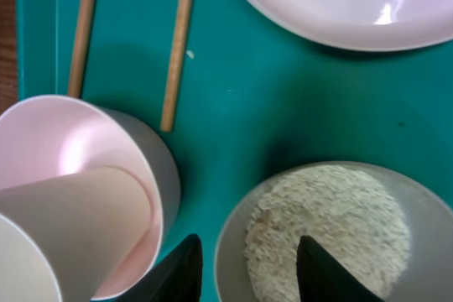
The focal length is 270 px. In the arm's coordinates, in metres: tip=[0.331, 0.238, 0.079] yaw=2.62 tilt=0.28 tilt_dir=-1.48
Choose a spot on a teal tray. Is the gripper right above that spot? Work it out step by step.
Teal tray: pixel (290, 101)
Spot straight below the gripper: (268, 184)
Error right in the image ~ 0.011 m
Error up in the image ~ 0.049 m
Image right, in the arm's axes = (cos(yaw), sin(yaw)) = (cos(2.62), sin(2.62)) = (-0.867, 0.498)
Image up, in the arm's axes = (-sin(yaw), cos(yaw)) = (-0.498, -0.867)
Move = error right * image right + error up * image up = 0.011 * (-0.867, 0.498) + 0.049 * (-0.498, -0.867) = (-0.034, -0.037) m
Target = tip + move = (0.331, 0.238) + (-0.034, -0.037) = (0.297, 0.201) m
Length of the move = sqrt((-0.034)**2 + (-0.037)**2) = 0.050 m
Lined up (within 0.02 m)? 0.050 >= 0.02, so no
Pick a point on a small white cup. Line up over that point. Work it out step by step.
Small white cup: pixel (67, 222)
Spot straight below the gripper: (268, 184)
Error right in the image ~ -0.084 m
Error up in the image ~ -0.004 m
Image right, in the arm's axes = (cos(yaw), sin(yaw)) = (cos(2.62), sin(2.62)) = (-0.867, 0.498)
Image up, in the arm's axes = (-sin(yaw), cos(yaw)) = (-0.498, -0.867)
Move = error right * image right + error up * image up = -0.084 * (-0.867, 0.498) + (-0.004) * (-0.498, -0.867) = (0.075, -0.038) m
Target = tip + move = (0.331, 0.238) + (0.075, -0.038) = (0.406, 0.200) m
Length of the move = sqrt(0.075**2 + (-0.038)**2) = 0.084 m
Lined up before moving (within 0.02 m)? 0.084 >= 0.02, so no
